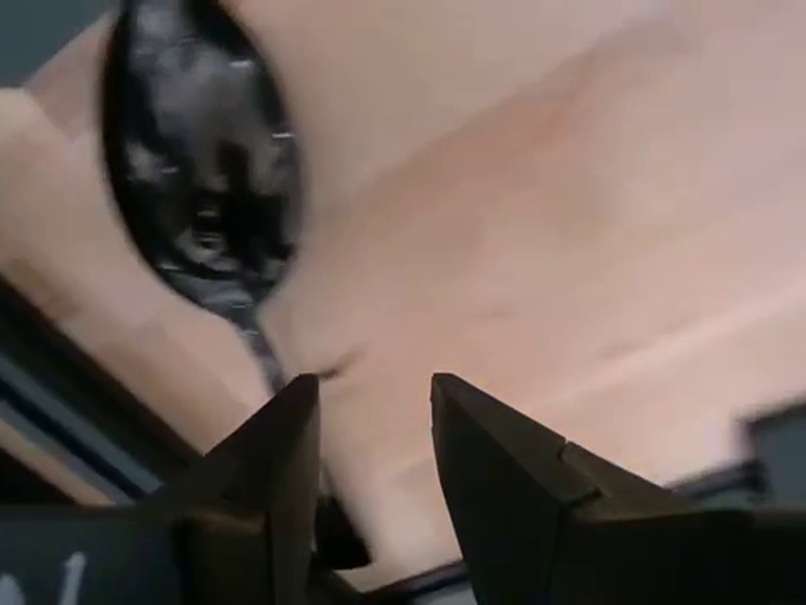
TCP to the black spoon at (x=193, y=152) along tool axis - 33 mm
left-right and up-down from the gripper's centerline to the black spoon at (x=193, y=152) - left by 42 mm, up by 46 mm
